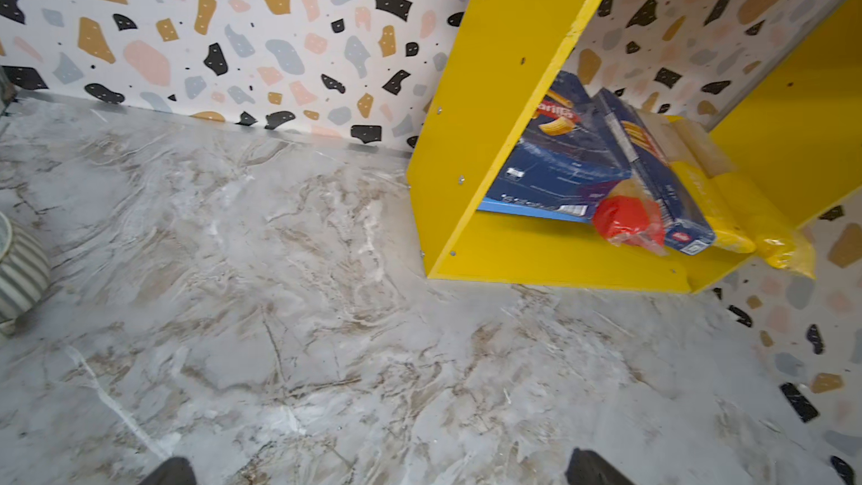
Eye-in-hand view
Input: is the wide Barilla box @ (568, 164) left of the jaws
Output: No
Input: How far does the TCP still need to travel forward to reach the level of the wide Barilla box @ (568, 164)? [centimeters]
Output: 31.6 centimetres
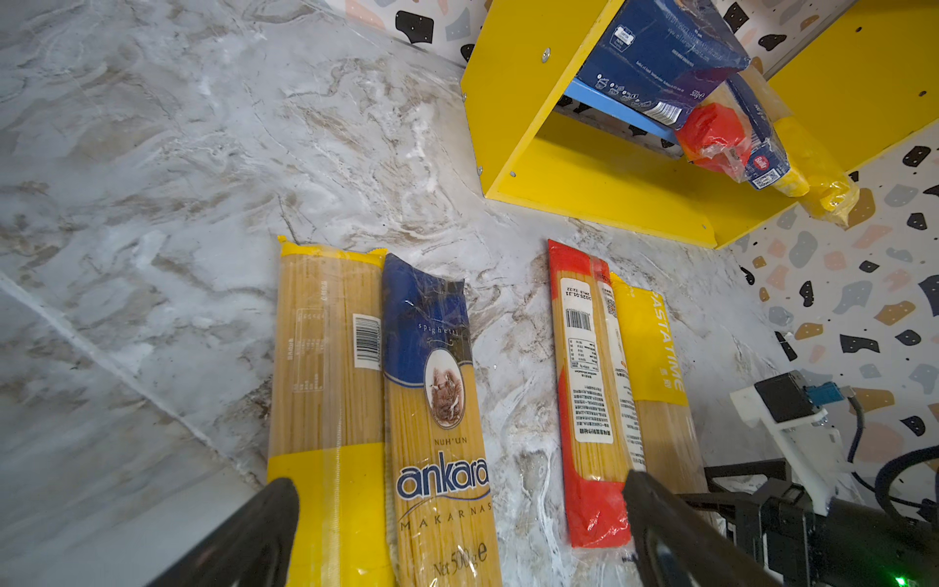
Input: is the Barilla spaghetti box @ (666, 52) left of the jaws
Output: No
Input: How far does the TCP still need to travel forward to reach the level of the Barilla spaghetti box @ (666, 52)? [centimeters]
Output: 26.4 centimetres
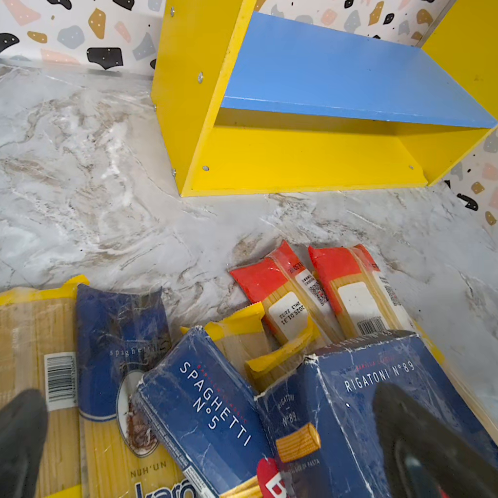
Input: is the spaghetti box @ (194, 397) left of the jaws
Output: Yes
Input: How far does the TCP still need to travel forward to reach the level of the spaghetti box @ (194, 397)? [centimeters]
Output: 10.1 centimetres
